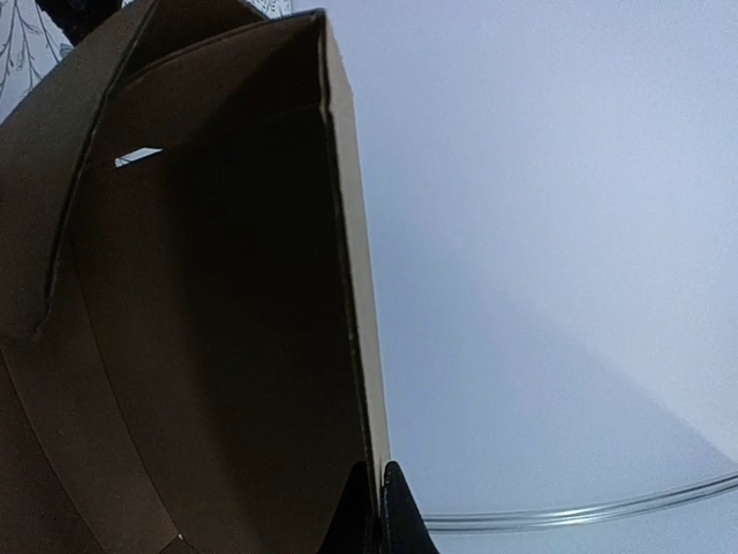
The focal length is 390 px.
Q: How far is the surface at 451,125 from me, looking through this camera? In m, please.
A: Maybe 0.541 metres.
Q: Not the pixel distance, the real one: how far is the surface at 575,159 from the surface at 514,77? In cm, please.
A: Approximately 15.1 centimetres.
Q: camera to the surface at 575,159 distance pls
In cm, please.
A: That's 51.3 centimetres.
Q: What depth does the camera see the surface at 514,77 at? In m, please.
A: The camera is 0.505 metres from the surface at 514,77.
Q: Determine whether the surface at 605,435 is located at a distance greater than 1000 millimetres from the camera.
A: no
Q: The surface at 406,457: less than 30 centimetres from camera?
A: no
